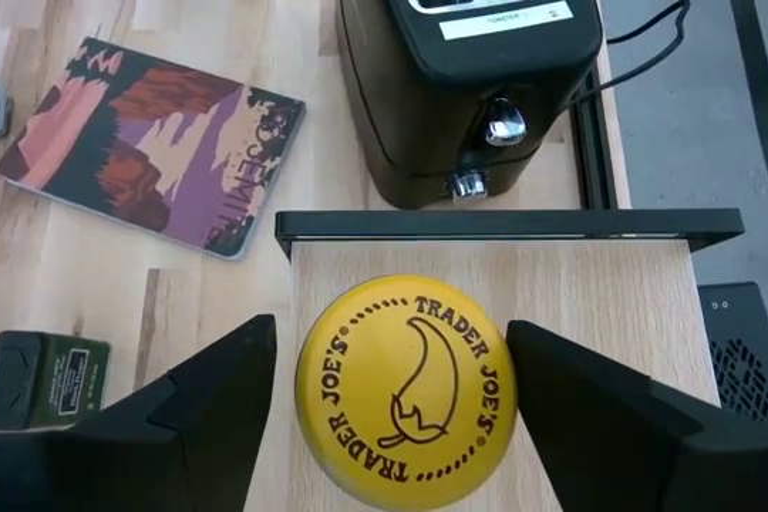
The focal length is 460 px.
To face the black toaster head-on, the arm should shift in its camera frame up.
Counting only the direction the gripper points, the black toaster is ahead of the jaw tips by 16.5cm.
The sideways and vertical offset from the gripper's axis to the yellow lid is 0.2cm to the right and 0.5cm down.
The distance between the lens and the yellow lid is 10.0cm.
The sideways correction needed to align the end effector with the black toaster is 5.0cm to the right.
